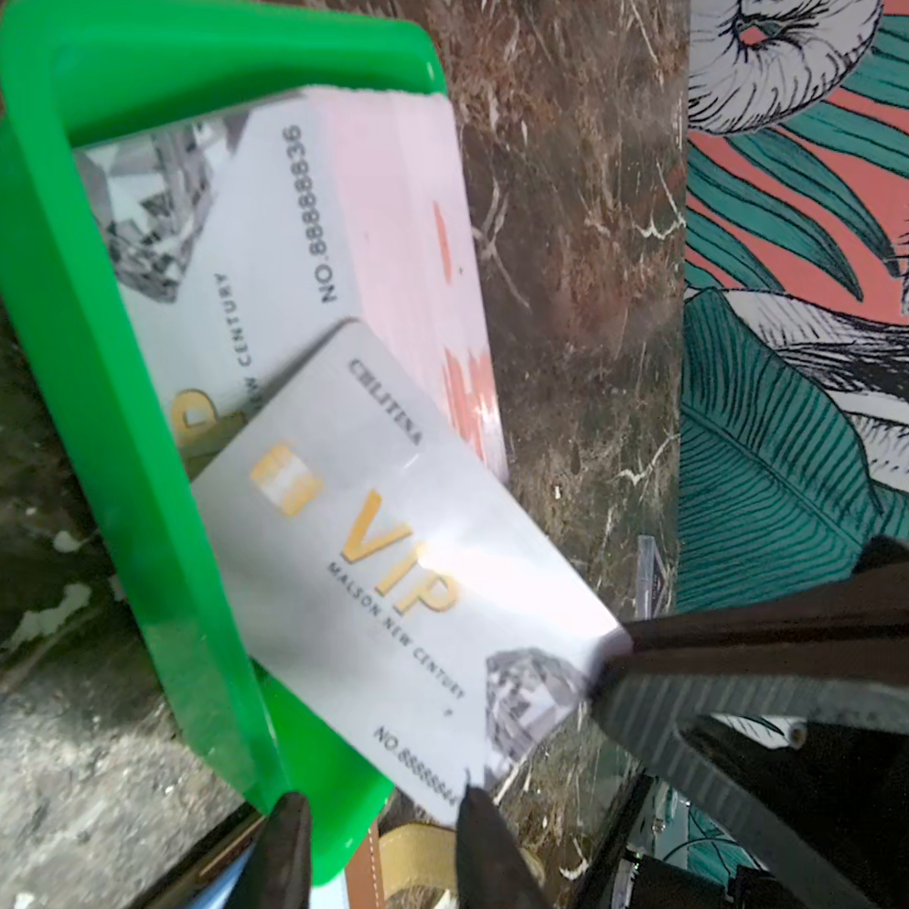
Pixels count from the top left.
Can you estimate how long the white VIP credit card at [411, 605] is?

0.084m

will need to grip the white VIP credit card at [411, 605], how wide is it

0.055m

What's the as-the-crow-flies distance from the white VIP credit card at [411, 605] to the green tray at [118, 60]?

0.090m

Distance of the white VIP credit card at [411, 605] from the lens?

0.117m

